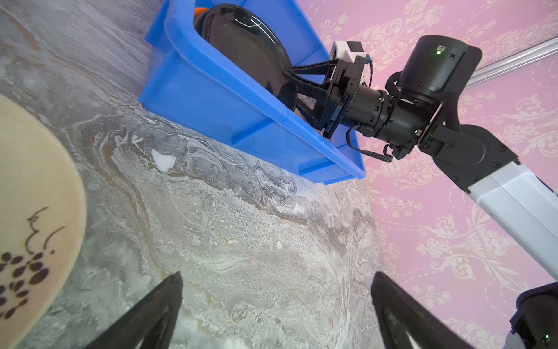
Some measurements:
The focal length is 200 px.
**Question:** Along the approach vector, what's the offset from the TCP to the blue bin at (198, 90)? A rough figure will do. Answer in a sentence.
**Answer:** The remaining forward travel before the fingers are even with the blue bin at (198, 90) is 10 centimetres.

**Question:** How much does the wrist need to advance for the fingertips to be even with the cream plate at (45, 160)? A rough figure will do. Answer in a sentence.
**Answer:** The approach depth from the fingertips to the cream plate at (45, 160) is about 4 centimetres.

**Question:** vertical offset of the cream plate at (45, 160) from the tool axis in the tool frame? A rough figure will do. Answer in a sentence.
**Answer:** For the arm to point straight at the cream plate at (45, 160), its up/down shift in the gripper's own frame is 4 centimetres up.

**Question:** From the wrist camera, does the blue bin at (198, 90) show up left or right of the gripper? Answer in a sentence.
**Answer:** The side of the gripper that the blue bin at (198, 90) is on is the left.

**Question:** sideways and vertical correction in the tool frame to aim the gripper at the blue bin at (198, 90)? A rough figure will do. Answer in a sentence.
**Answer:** The sideways and vertical offset from the gripper's axis to the blue bin at (198, 90) is 6 centimetres left and 7 centimetres up.

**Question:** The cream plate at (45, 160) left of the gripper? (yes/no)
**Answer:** yes

